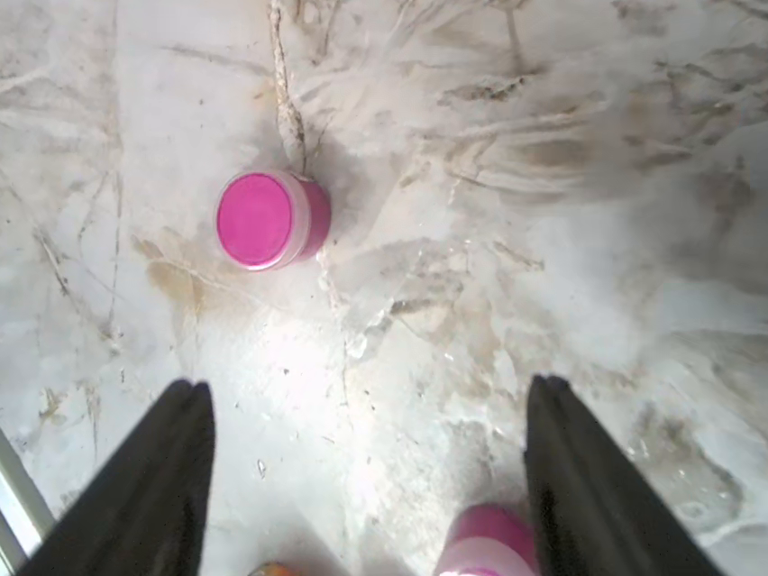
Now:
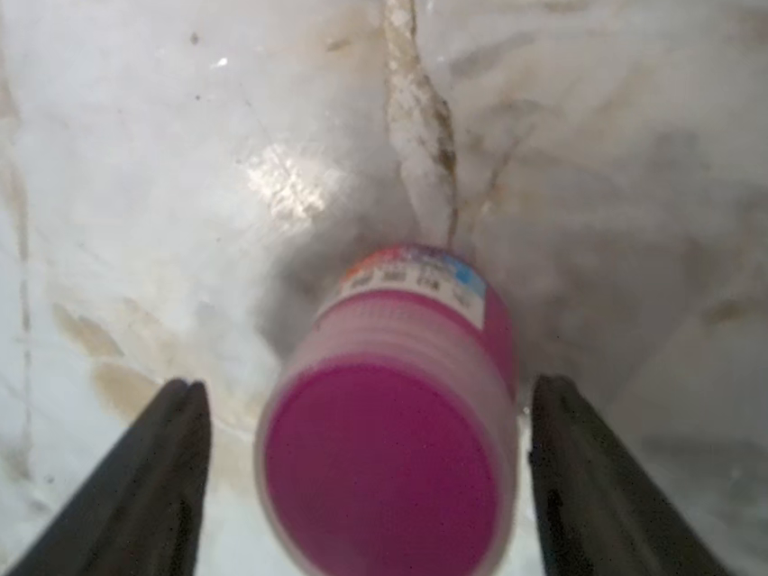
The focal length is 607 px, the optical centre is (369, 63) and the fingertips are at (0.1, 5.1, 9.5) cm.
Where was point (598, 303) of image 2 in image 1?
[360, 187]
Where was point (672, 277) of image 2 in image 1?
[387, 170]
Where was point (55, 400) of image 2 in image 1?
[127, 288]
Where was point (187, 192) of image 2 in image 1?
[197, 169]
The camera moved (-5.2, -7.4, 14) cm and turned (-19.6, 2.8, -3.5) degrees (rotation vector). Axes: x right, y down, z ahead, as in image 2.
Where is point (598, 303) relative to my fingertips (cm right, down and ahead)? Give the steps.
In image 1: (360, 187)
Lens distortion: small
Corrected for the turn = (360, 187) rotated by (19.6, -2.8, 3.5) degrees = (329, -24)
Parallax in y = -24 - 303 = -327 px
Pixels from centre = -24 - 63 = -87 px
Depth = (focal length × move down - pixels from centre × move ahead) / parallax = (607 × (-7.4) - (-87) × 14) / (-327) = (-4491.8 - (-1218)) / (-327) = -3273.8 / (-327) = 10.0 cm
Right of the camera ≈ 3.8 cm
Down from the camera ≈ 3.7 cm
Offset = (right, down, depth) - fingertips = (3.8, 3.7, 10.0) - (0.1, 5.1, 9.5) = (3.7, -1.4, 0.5) cm
If I closed now, would that point be between the fingertips? maybe
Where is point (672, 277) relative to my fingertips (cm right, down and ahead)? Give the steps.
In image 1: (387, 170)
Lens distortion: small
Corrected for the turn = (387, 170) rotated by (19.6, -2.8, 3.5) degrees = (357, -40)
Parallax in y = -40 - 277 = -317 px
Pixels from centre = -40 - 63 = -103 px
Depth = (focal length × move down - pixels from centre × move ahead) / parallax = (607 × (-7.4) - (-103) × 14) / (-317) = (-4491.8 - (-1442)) / (-317) = -3049.8 / (-317) = 9.6 cm
Right of the camera ≈ 4.8 cm
Down from the camera ≈ 3.2 cm
Offset = (right, down, depth) - fingertips = (4.8, 3.2, 9.6) - (0.1, 5.1, 9.5) = (4.7, -1.9, 0.1) cm
If I closed now, would that point be between the fingertips? maybe
